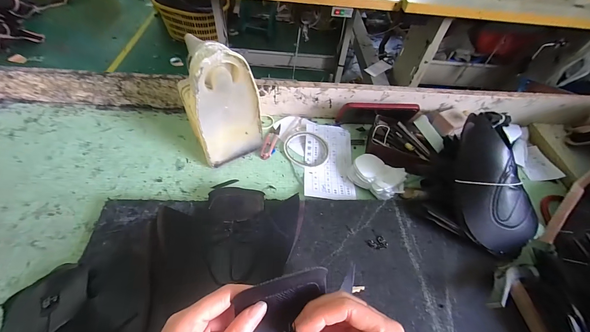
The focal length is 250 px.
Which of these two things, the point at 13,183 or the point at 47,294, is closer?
the point at 47,294

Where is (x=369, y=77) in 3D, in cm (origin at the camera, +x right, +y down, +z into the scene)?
(47.8, -56.8, 161.1)

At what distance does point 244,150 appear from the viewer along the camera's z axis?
1.608 ft

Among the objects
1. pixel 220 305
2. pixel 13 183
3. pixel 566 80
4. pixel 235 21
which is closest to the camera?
pixel 220 305

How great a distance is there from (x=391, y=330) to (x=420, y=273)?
0.610 feet

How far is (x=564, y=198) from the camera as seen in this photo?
1.460ft

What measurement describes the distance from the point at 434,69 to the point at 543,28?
21.75 inches

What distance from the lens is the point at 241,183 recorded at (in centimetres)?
45.7

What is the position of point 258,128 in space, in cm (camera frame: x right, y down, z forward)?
(-6.7, -7.0, 47.1)

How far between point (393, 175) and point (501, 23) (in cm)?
150.1

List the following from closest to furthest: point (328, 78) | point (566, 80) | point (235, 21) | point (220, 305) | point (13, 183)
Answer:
point (220, 305), point (13, 183), point (566, 80), point (328, 78), point (235, 21)

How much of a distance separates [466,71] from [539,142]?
1313mm

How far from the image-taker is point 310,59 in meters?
1.723

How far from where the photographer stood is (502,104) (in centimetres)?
53.9

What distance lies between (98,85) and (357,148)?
0.537 metres

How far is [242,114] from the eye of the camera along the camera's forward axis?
0.438 metres

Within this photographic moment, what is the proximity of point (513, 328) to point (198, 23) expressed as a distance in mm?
2325

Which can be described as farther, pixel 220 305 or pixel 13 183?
pixel 13 183

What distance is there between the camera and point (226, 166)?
1.571ft

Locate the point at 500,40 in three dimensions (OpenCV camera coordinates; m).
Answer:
(1.134, -0.691, 1.388)

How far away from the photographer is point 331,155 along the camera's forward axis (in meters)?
0.504

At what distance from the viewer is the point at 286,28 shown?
2242mm

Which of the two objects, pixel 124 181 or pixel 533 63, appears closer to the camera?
pixel 124 181
